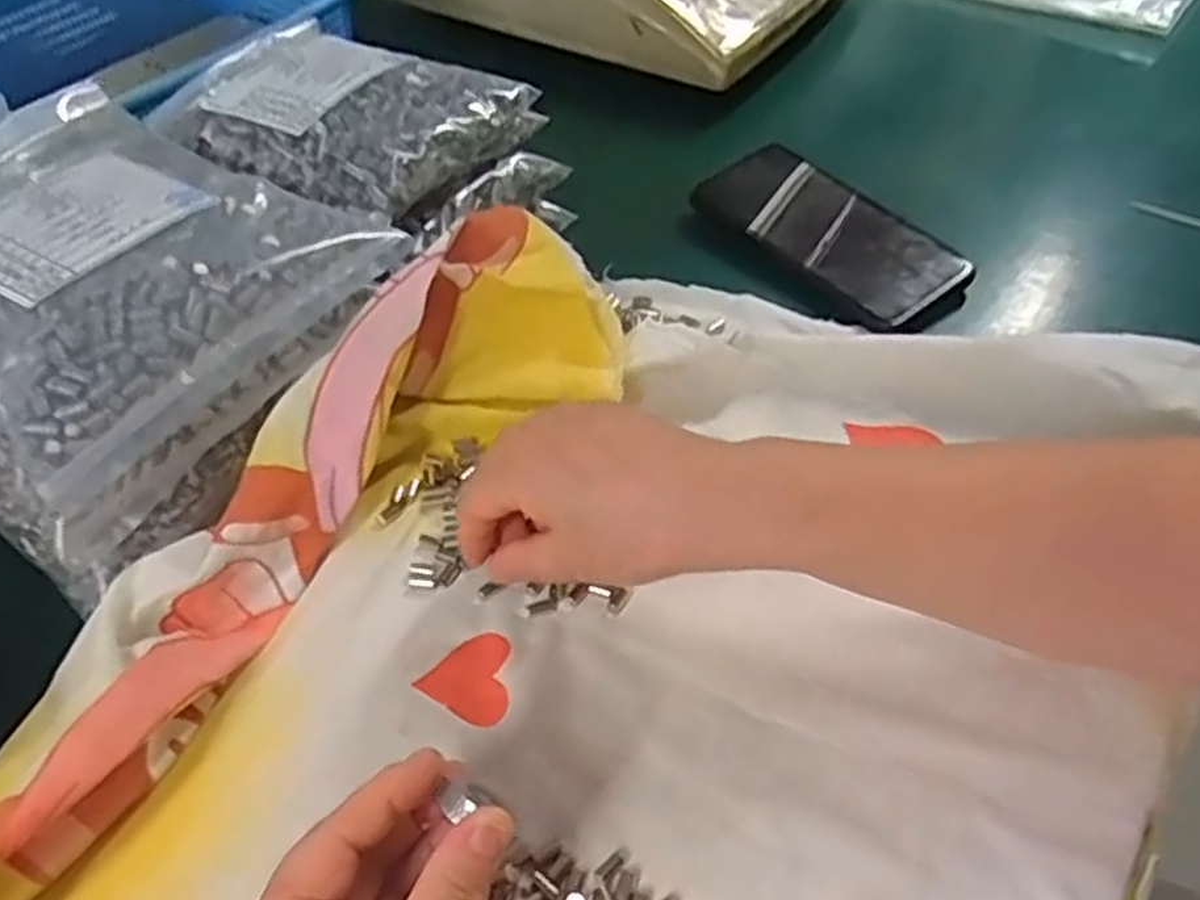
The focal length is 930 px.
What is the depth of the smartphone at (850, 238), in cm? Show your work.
Opposite edges: (716, 171), (942, 311)
Actual size across the line of sight ≈ 15.5 cm
Size in the image = √((942 − 716)² + (311 − 171)²) = 266 px
Depth = focal length × actual size / size in the image = 930 × 15.5 / 266 = 54.2 cm
